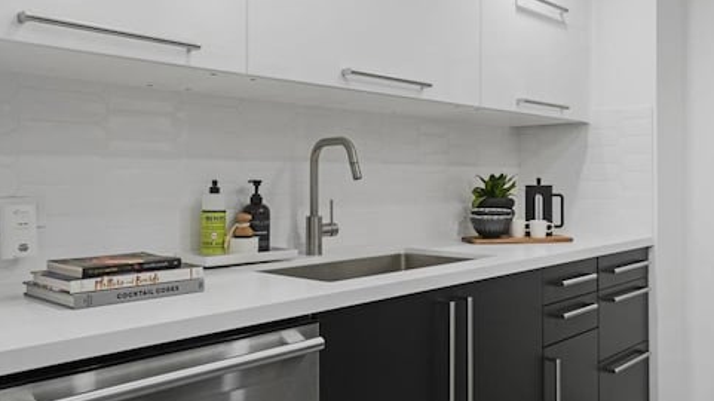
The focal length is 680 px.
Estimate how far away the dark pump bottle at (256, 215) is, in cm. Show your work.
Endpoints: (249, 180), (268, 250)
True span ≈ 23.1 cm
Apparent span = √((268 - 249)² + (250 - 180)²) = 73 px
Depth = focal length · true span / apparent span = 680 · 23.1 / 73 = 215.2 cm
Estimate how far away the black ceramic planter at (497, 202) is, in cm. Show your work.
Endpoints: (475, 202), (514, 203)
True span ≈ 16.7 cm
Apparent span = √((514 - 475)² + (203 - 202)²) = 39 px
Depth = focal length · true span / apparent span = 680 · 16.7 / 39 = 291.2 cm
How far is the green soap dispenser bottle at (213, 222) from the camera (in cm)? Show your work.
Endpoints: (214, 179), (212, 255)
True span ≈ 22.6 cm
Apparent span = √((214 - 212)² + (255 - 179)²) = 76 px
Depth = focal length · true span / apparent span = 680 · 22.6 / 76 = 202.2 cm
